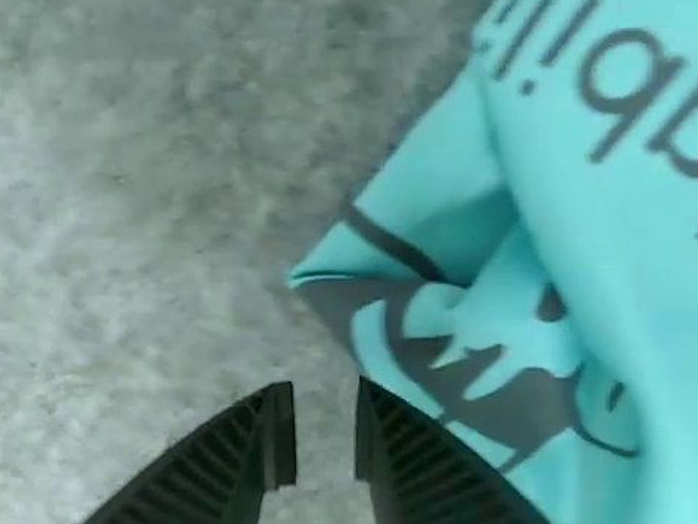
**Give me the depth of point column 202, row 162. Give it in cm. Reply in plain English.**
14.8 centimeters or so.

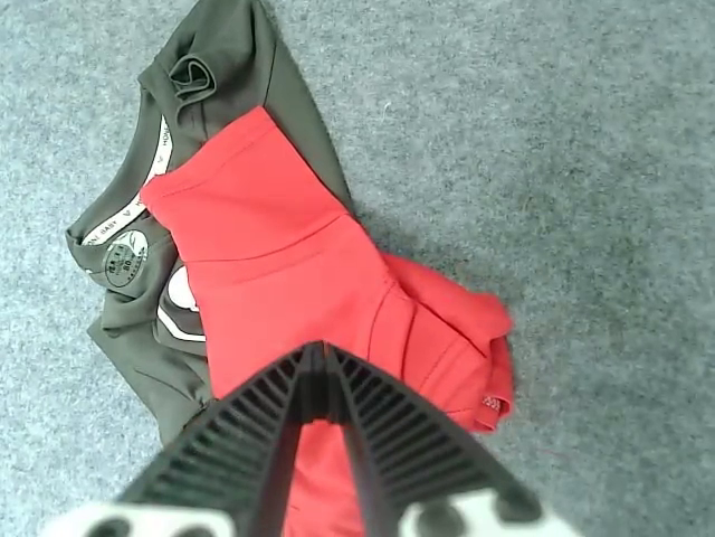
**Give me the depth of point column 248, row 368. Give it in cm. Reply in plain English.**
24.9 centimeters or so.

